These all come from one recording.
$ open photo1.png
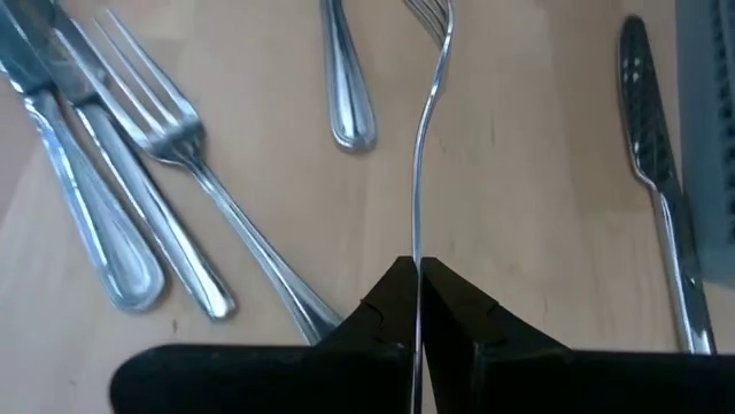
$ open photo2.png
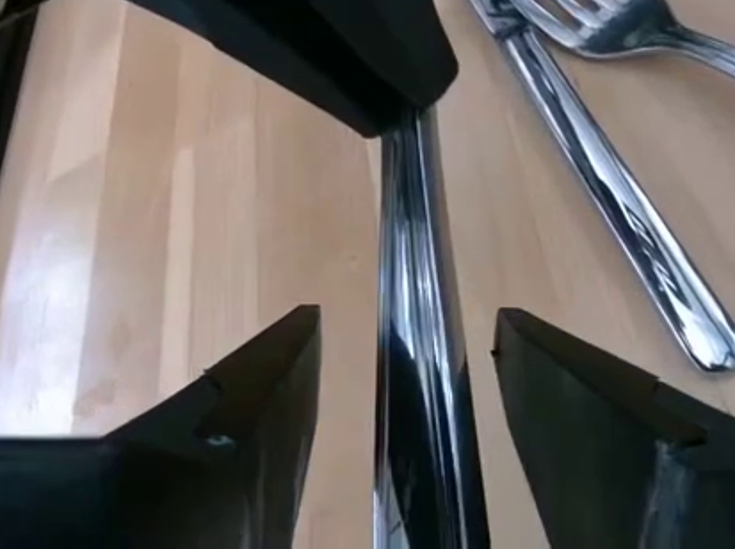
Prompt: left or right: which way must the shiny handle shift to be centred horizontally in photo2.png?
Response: left

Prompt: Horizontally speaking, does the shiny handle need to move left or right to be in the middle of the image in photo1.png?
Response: right

